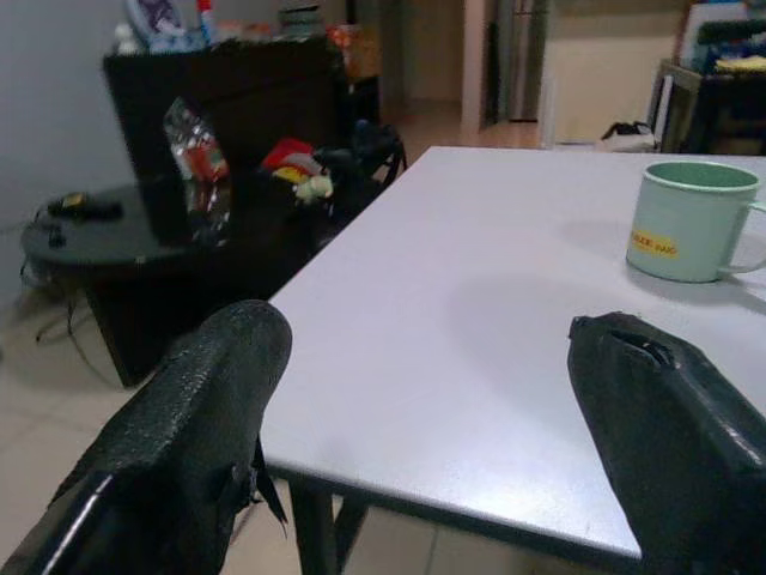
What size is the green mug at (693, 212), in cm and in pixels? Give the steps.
Physical size ≈ 10.5 cm
Edge pixels: (678, 281), (705, 161)
Size in pixels = √((705 − 678)² + (281 − 161)²) = 123 px
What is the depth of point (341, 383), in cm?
30.9
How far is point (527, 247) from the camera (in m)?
0.466
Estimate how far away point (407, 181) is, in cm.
65.3
